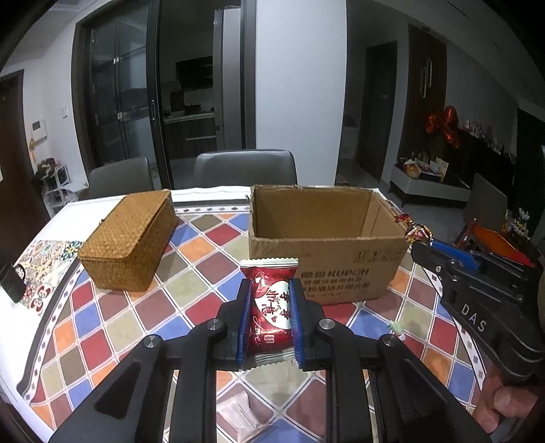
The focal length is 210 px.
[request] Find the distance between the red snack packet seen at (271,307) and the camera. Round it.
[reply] about 0.10m
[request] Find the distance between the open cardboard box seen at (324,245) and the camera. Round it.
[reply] about 0.24m
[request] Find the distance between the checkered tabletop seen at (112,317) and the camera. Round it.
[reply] about 0.29m
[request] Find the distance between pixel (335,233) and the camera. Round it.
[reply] about 0.41m
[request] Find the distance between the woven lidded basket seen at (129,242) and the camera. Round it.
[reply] about 0.32m
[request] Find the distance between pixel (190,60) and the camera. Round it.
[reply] about 2.32m
